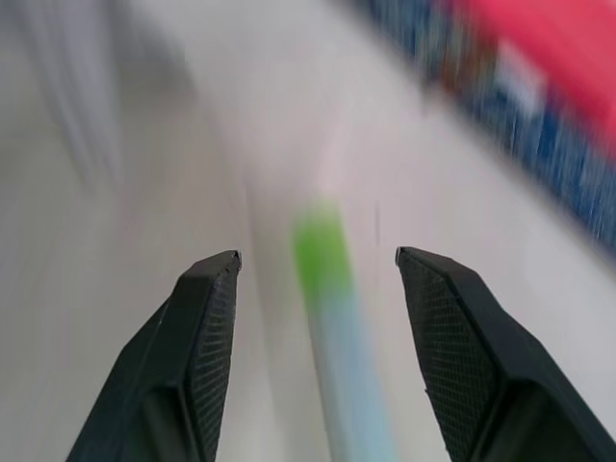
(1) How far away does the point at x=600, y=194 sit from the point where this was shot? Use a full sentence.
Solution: Measured from the camera, the point at x=600, y=194 is 241mm away.
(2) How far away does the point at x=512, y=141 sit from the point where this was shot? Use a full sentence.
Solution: Measured from the camera, the point at x=512, y=141 is 259mm away.
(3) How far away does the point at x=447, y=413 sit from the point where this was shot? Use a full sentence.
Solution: Measured from the camera, the point at x=447, y=413 is 73mm away.
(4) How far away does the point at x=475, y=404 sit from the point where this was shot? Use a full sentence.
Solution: Measured from the camera, the point at x=475, y=404 is 63mm away.
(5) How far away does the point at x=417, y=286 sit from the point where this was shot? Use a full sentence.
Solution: Measured from the camera, the point at x=417, y=286 is 89mm away.
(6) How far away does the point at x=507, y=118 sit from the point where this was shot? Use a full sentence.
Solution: Measured from the camera, the point at x=507, y=118 is 256mm away.
